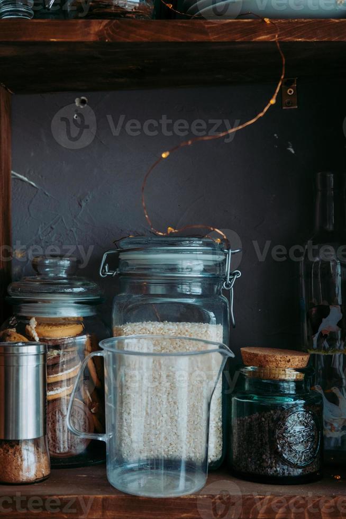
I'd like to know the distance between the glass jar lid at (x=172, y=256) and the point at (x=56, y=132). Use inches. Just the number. 8.5
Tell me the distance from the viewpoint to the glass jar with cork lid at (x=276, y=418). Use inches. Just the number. 30.3
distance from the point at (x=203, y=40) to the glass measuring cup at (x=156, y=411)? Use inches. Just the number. 13.3
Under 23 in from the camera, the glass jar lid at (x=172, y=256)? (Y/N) N.
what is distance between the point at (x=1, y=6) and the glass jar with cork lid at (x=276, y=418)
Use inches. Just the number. 18.3
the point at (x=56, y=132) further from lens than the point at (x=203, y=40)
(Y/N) Y.
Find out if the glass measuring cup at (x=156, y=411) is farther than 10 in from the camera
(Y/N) Y.
